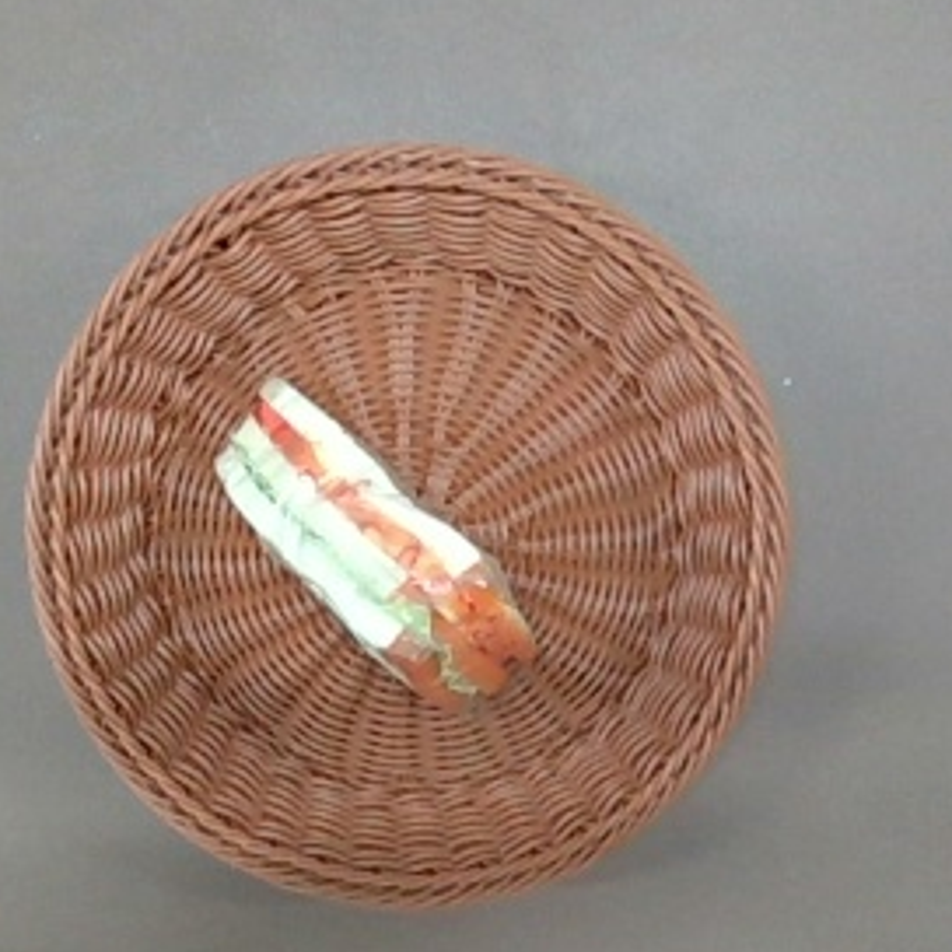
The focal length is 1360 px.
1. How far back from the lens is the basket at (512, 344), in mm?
551 millimeters
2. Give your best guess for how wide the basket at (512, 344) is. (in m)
0.290 meters
